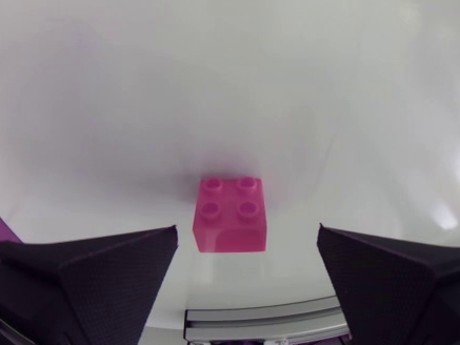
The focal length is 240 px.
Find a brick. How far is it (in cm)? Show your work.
Position in the image: (231, 212)
Opposite edges: (195, 214), (264, 214)
Size in the image = 264 − 195 = 69 px
Actual size ≈ 3.0 cm
Depth = focal length × actual size ÷ size in the image = 240 × 3.0 ÷ 69 = 10.4 cm
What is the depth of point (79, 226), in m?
0.147
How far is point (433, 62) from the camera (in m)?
0.080
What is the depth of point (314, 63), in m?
0.085
